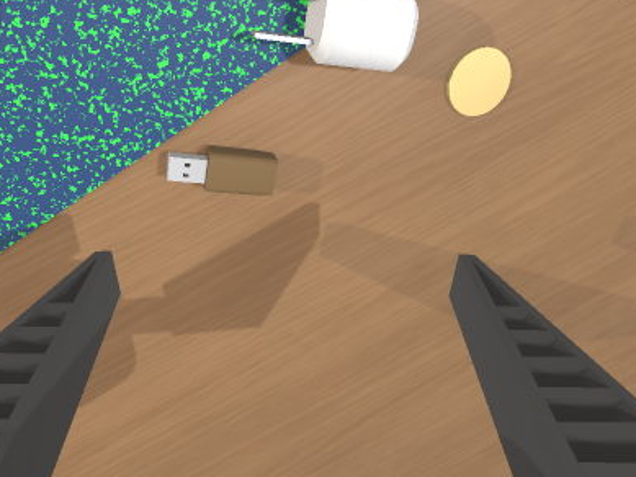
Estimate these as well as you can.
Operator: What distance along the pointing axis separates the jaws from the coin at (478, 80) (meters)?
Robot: about 0.074 m
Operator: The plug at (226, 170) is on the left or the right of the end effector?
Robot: left
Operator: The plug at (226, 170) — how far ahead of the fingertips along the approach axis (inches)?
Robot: about 1.6 in
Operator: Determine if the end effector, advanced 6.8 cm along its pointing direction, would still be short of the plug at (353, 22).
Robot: nope
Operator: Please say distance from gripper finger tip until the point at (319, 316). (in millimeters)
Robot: about 87 mm
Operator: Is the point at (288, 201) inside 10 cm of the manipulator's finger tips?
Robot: yep
